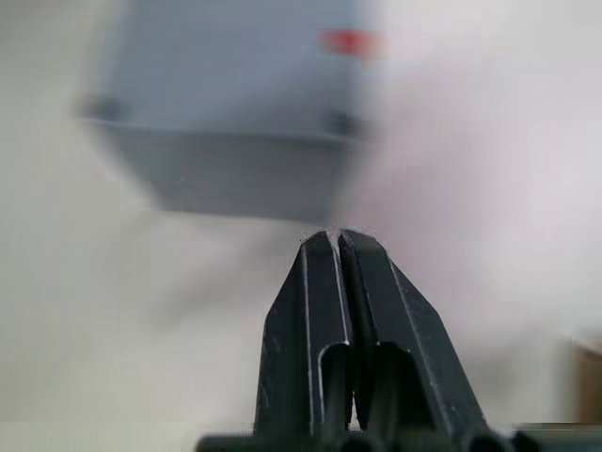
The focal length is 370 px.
(1) Can you tell how far pixel (167, 200) is from the camera in centimetres? Answer in a sentence.
Solution: It's about 12.1 centimetres away.
(2) Compared with pixel (261, 69), is pixel (353, 363) farther from the camera?
Solution: no
(3) Does pixel (277, 345) lie farther from the camera than pixel (304, 110)?
Solution: no
